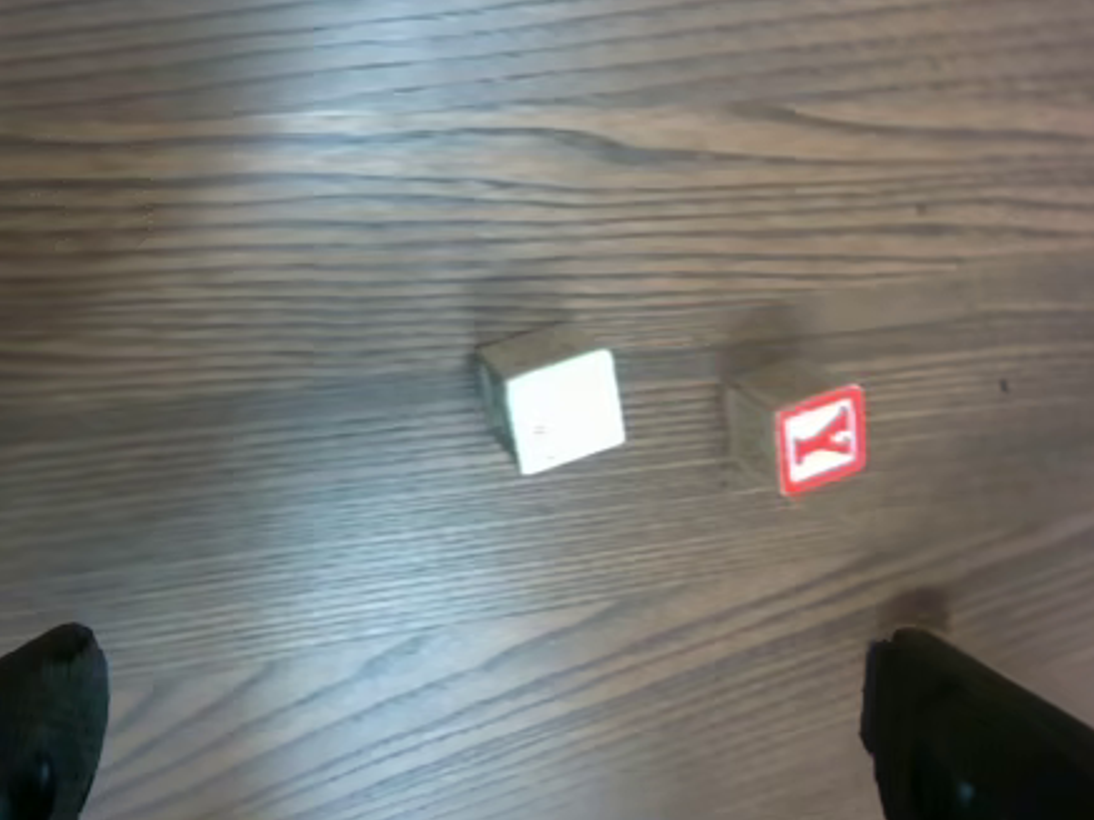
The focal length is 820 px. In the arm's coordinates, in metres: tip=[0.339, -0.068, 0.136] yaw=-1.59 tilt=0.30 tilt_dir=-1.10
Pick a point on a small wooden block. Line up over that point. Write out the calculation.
Small wooden block: pixel (794, 415)
Where the gripper would land: (339, 344)
Gap right in the image ~ 0.129 m
Gap up in the image ~ -0.021 m
Image right, in the arm's axes = (cos(yaw), sin(yaw)) = (cos(-1.59), sin(-1.59)) = (-0.019, -1.000)
Image up, in the arm's axes = (-sin(yaw), cos(yaw)) = (1.000, -0.019)
Move = gap right * image right + gap up * image up = 0.129 * (-0.019, -1.000) + (-0.021) * (1.000, -0.019) = (-0.023, -0.129) m
Goal = tip + move = (0.339, -0.068) + (-0.023, -0.129) = (0.316, -0.197) m
Distance to move = sqrt((-0.023)**2 + (-0.129)**2) = 0.131 m
Lined up before the move (within 0.02 m)? 0.131 >= 0.02, so no
